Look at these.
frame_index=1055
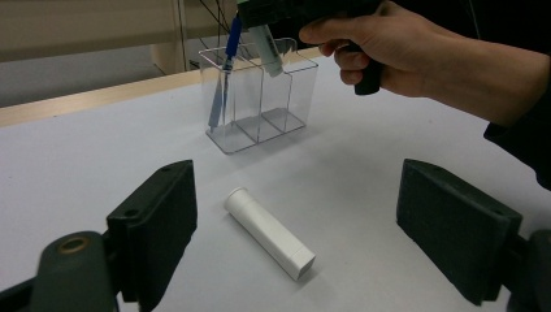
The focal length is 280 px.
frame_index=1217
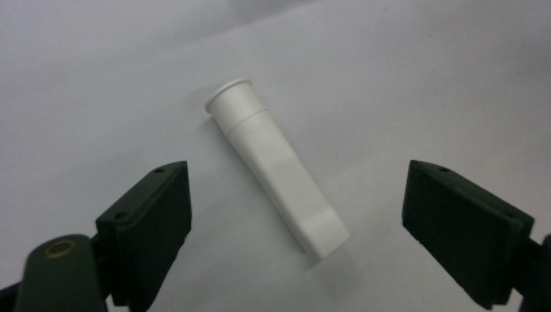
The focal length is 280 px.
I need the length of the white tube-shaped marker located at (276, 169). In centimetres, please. That's around 8.8 cm.
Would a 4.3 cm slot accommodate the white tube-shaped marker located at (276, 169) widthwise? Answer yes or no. yes
